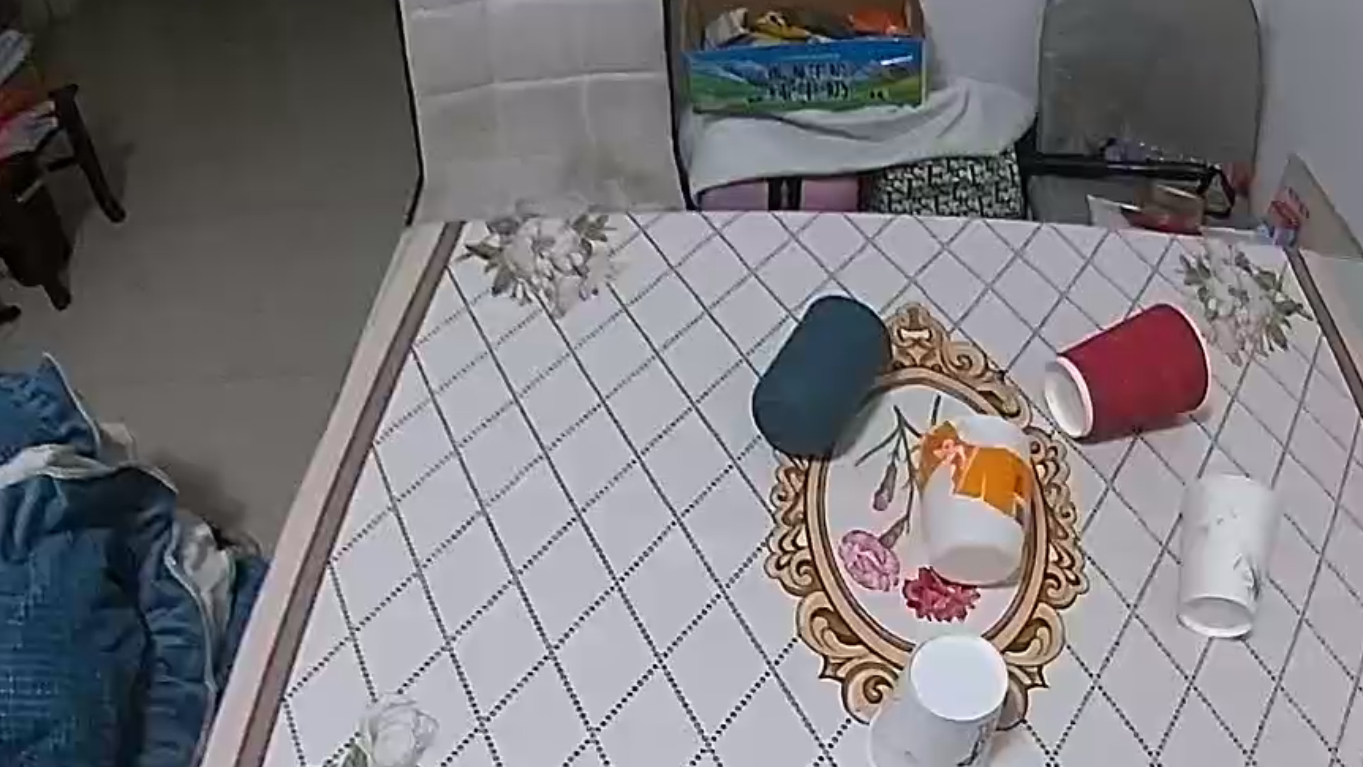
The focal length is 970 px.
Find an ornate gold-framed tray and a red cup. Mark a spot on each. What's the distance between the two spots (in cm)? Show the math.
Ornate gold-framed tray: pixel (846, 517), depth: about 65.6 cm
Red cup: pixel (1137, 375), depth: about 64.8 cm
Gap across the image: about 23.9 cm
Depth gap = 65.6 - 64.8 = 0.8 cm
Total distance = sqrt(gap across the image^2 + depth gap^2) = sqrt(23.9^2 + 0.8^2) = 23.9 cm
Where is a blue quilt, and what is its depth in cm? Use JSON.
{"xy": [21, 682], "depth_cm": 82.6}
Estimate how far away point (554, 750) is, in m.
0.561
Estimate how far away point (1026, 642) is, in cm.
59.3
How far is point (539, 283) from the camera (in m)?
0.817
